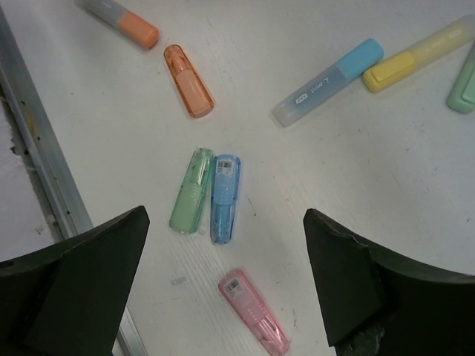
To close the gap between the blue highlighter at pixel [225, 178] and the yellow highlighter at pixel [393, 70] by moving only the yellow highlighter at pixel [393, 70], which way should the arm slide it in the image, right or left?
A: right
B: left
B: left

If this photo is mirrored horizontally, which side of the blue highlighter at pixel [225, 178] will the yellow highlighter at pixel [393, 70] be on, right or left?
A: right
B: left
B: left

